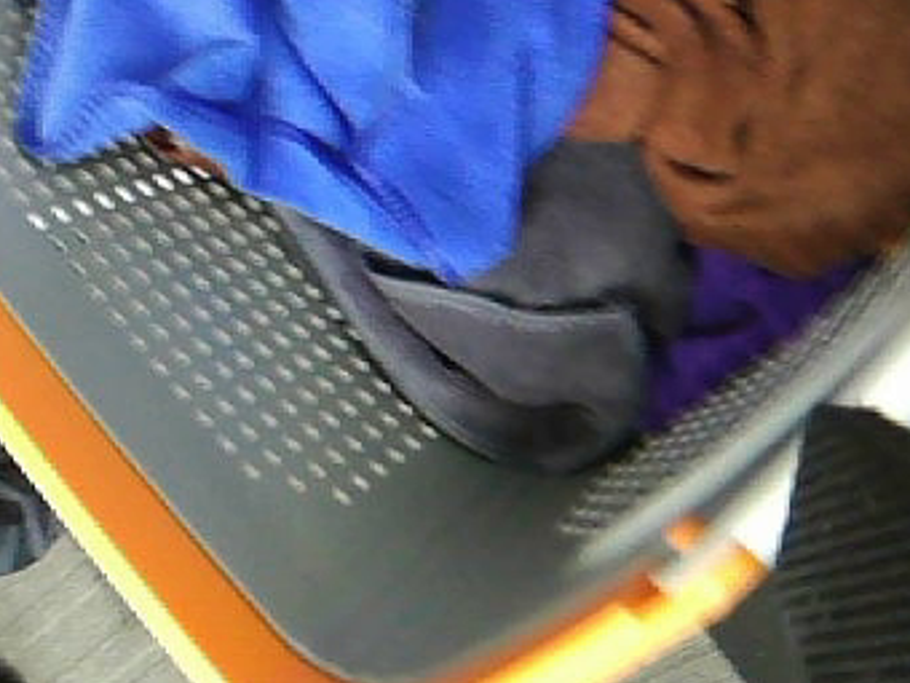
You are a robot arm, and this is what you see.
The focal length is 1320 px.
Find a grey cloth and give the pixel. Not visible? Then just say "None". (544, 341)
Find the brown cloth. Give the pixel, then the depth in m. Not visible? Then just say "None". (839, 70), 0.365 metres
